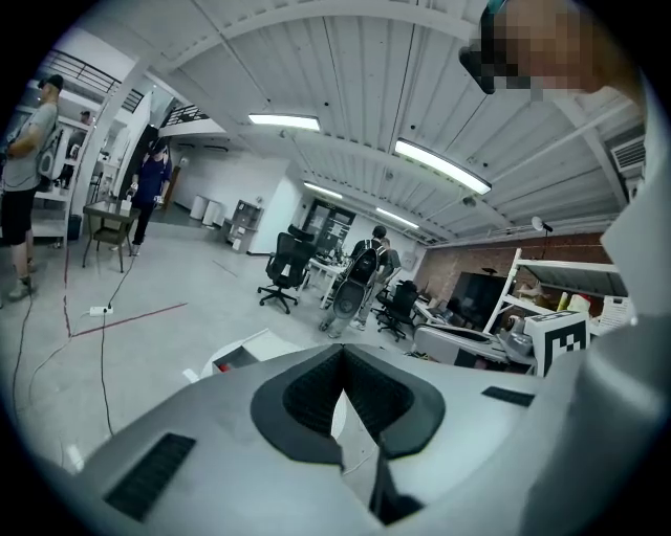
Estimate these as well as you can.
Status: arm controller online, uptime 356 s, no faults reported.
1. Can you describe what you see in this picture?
It's a fisheye view of a bright, open workshop or office with a concrete floor, several people standing around, office chairs, desks and shelving, with pale gripper parts in the foreground.
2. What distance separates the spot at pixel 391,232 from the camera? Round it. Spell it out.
four hundred forty-one centimetres
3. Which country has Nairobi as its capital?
Kenya
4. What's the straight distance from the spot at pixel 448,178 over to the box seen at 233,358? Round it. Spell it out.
three hundred one centimetres
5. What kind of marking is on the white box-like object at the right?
It has a black and white blocky square pattern, like a fiducial marker.
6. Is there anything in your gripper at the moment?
No, I don't see anything held in my gripper.
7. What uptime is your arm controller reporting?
My arm controller is reporting an uptime of 356 s.
